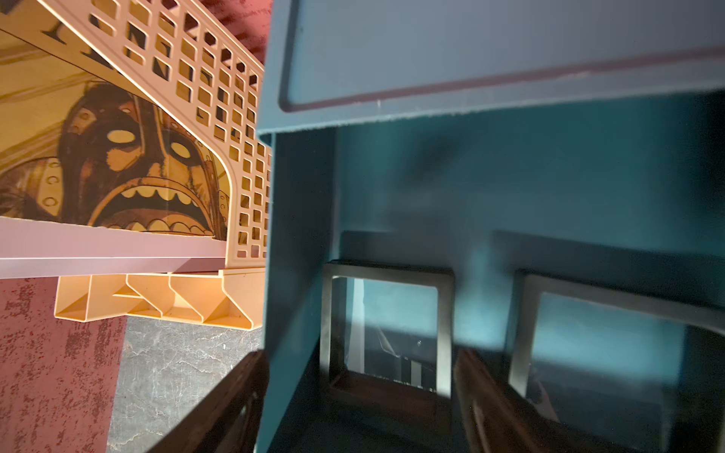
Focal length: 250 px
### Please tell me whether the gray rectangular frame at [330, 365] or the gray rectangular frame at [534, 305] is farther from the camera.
the gray rectangular frame at [330, 365]

